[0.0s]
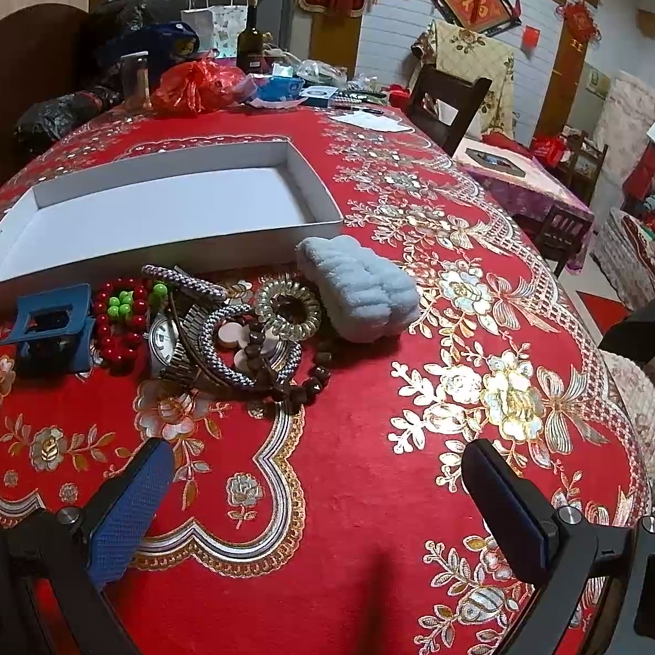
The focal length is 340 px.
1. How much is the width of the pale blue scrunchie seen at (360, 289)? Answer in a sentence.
The pale blue scrunchie seen at (360, 289) is roughly 5.0 cm across.
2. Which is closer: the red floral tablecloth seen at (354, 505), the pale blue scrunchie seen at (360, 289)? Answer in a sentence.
When the red floral tablecloth seen at (354, 505) and the pale blue scrunchie seen at (360, 289) are compared by distance to the camera, the closer is the red floral tablecloth.
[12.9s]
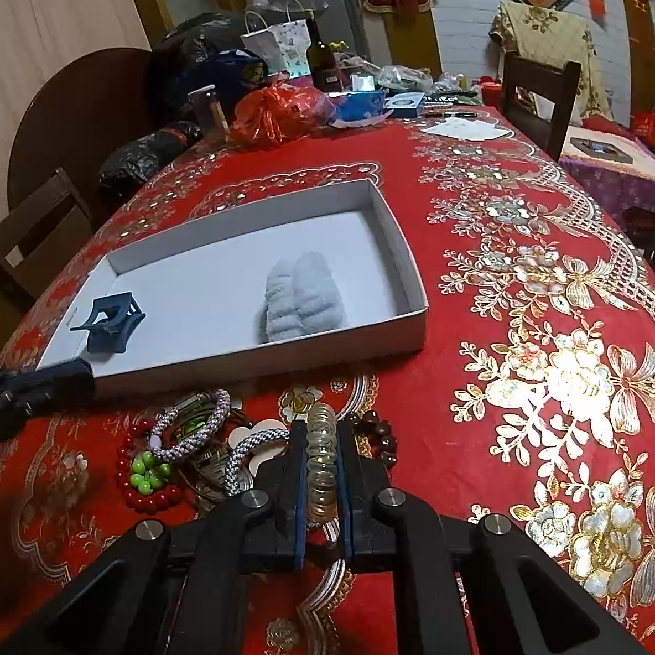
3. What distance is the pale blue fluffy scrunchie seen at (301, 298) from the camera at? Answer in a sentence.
The pale blue fluffy scrunchie seen at (301, 298) appears at a camera distance of 20.8 cm.
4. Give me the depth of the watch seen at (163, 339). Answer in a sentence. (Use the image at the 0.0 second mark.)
The watch seen at (163, 339) has a depth from the camera of 16.9 cm.
